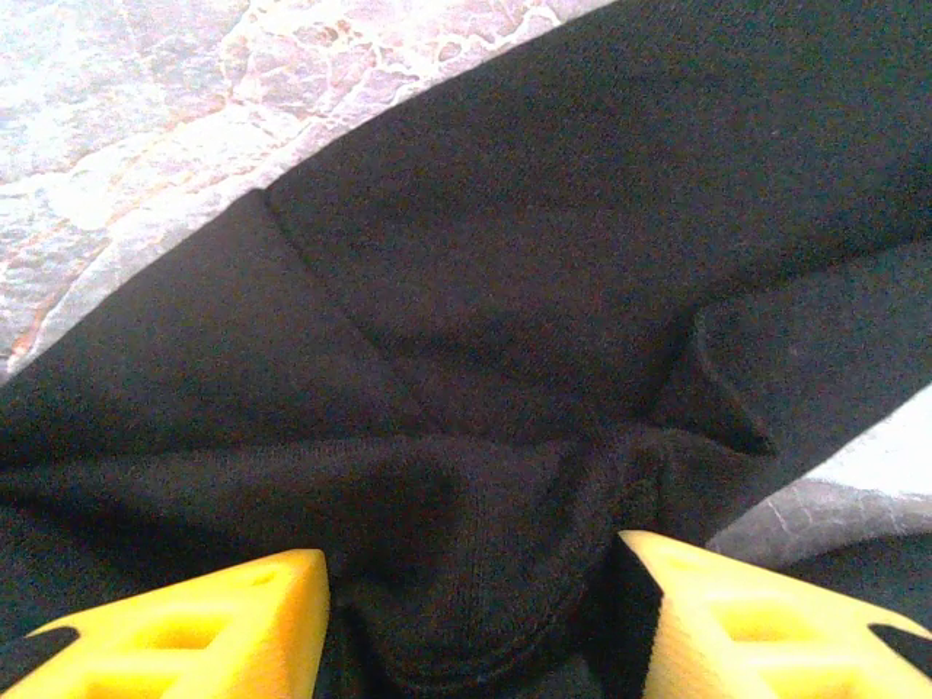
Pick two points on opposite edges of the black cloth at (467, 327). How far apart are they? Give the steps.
Physical size ≈ 8.3 cm
Edges: (352, 134), (605, 557)
Apparent size = √((605 - 352)² + (557 - 134)²) = 493 px
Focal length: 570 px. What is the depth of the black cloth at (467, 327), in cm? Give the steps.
Depth = focal length × physical size / apparent size = 570 × 8.3 / 493 = 9.6 cm
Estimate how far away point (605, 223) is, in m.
0.104
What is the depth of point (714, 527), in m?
0.106
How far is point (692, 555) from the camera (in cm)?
8.1
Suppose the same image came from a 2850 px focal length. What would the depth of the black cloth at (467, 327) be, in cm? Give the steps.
Depth = focal length × physical size / apparent size = 2850 × 8.3 / 493 = 48.0 cm
